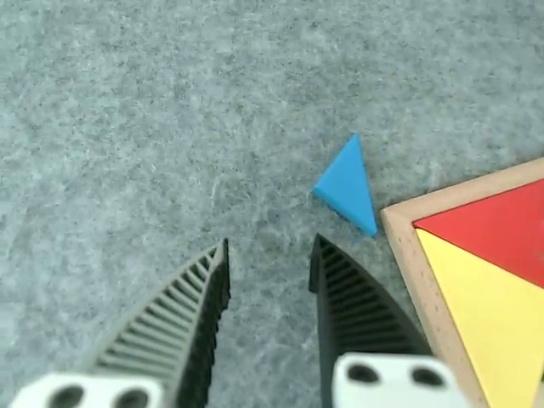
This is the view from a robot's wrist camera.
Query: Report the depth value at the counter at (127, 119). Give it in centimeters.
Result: 16.9 centimeters
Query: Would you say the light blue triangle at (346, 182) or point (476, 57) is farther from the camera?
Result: Point (476, 57)
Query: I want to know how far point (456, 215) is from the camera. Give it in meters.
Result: 0.165 meters
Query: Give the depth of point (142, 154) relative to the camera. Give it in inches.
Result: 6.5 inches
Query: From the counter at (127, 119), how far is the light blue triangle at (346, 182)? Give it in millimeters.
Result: 99 millimeters
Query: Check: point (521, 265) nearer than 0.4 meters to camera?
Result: Yes
